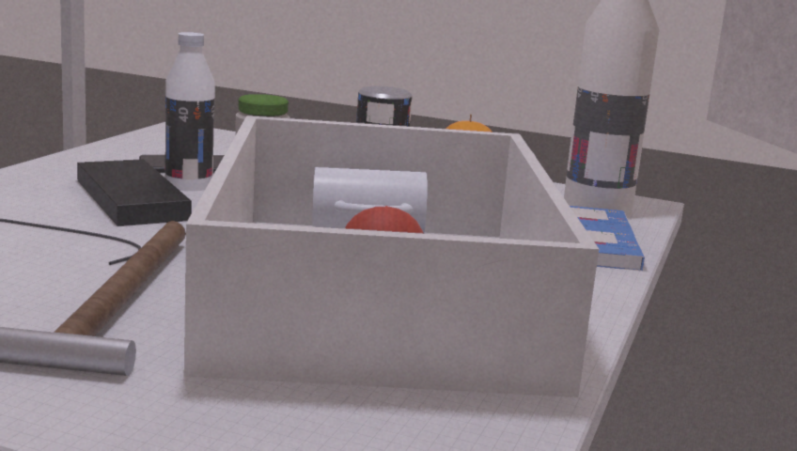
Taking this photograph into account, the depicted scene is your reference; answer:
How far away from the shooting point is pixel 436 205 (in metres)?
1.140

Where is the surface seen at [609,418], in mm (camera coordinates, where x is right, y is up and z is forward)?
(502, -460, 2436)

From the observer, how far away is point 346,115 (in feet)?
18.857

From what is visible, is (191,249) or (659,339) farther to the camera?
(659,339)

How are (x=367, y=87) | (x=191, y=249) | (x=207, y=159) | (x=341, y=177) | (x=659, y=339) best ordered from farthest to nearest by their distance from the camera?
(x=659, y=339)
(x=367, y=87)
(x=207, y=159)
(x=341, y=177)
(x=191, y=249)

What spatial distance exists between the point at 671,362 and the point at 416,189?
76.47 inches

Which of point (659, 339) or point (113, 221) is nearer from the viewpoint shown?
point (113, 221)

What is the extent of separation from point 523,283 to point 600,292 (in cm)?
28.0

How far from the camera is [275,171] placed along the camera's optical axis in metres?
1.123

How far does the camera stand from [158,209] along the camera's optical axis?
1.113 meters

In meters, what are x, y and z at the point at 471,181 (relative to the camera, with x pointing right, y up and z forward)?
(0.081, 0.048, 1.134)

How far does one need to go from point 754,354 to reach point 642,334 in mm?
309

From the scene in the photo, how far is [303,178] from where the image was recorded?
3.695 feet

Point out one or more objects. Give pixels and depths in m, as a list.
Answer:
- box [133,193]: 1.137 m
- hammer [92,318]: 0.806 m

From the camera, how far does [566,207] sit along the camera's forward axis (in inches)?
33.62

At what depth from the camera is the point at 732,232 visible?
4.050 metres

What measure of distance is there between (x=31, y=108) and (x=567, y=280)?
16.419ft

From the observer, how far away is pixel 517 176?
1.059 m
